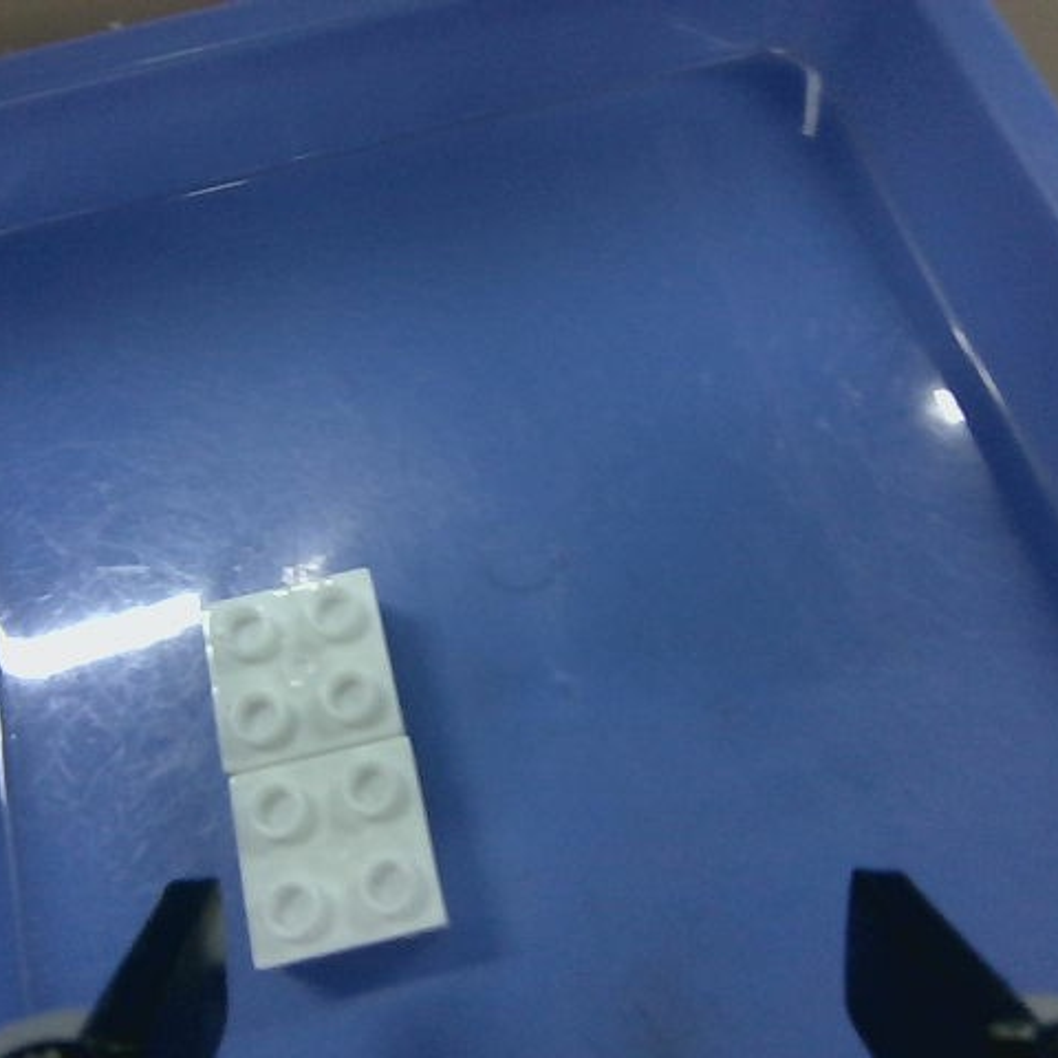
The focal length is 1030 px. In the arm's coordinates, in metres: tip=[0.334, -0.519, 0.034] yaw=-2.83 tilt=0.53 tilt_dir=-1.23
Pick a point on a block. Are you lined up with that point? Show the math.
Block: at (340, 876)
Where the gripper would land: (524, 910)
Gap right in the image ≈ -0.031 m
Gap up in the image ≈ 0.005 m
Image right, in the arm's axes = (cos(yaw), sin(yaw)) = (cos(-2.83), sin(-2.83)) = (-0.952, -0.307)
Image up, in the arm's axes = (-sin(yaw), cos(yaw)) = (0.307, -0.952)
Move = gap right × image right + gap up × image up = -0.031 × (-0.952, -0.307) + 0.005 × (0.307, -0.952) = (0.031, 0.005) m
New position = tip + move = (0.334, -0.519) + (0.031, 0.005) = (0.365, -0.514) m
Distance to move = √(0.031² + 0.005²) = 0.031 m
Lined up (within 0.02 m)? 0.031 ≥ 0.02, so no
